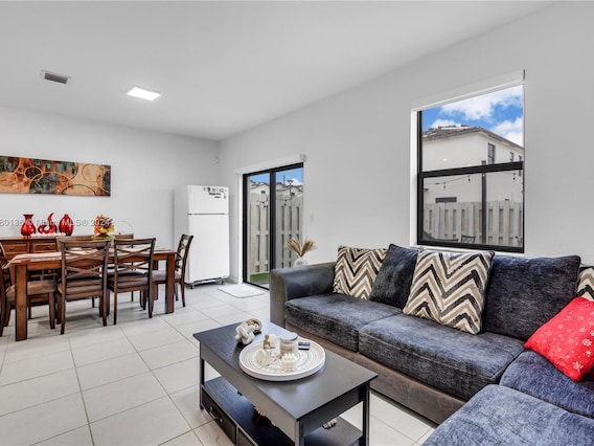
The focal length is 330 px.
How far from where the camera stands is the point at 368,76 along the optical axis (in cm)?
327

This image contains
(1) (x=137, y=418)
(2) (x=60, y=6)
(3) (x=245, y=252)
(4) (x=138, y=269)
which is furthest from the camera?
(3) (x=245, y=252)

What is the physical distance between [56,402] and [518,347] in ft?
9.14

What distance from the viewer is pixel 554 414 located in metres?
1.19

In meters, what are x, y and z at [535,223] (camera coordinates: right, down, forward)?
(1.69, 0.00, 2.23)

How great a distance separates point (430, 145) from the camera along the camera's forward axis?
3.00 metres

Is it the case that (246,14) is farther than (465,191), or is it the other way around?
(465,191)

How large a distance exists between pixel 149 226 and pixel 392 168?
4.12 metres

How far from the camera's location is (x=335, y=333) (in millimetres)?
2330

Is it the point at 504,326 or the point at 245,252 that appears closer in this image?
the point at 504,326

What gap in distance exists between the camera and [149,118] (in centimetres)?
480

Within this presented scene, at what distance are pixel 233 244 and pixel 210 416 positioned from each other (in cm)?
393

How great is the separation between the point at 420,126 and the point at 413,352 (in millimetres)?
2097

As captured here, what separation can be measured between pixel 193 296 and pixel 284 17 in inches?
147

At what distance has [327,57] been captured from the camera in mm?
2893

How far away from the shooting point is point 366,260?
2.96 metres

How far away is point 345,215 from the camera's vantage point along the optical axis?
3624mm

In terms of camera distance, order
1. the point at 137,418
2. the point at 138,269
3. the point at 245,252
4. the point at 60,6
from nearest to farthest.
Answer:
the point at 137,418 → the point at 60,6 → the point at 138,269 → the point at 245,252

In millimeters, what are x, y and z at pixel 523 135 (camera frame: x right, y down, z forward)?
(1658, -639, 2313)

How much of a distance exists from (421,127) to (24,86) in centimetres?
420

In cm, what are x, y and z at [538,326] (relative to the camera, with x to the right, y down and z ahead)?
(140, 60, 183)

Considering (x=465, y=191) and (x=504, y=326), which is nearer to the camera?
(x=504, y=326)

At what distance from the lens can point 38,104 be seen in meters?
4.22
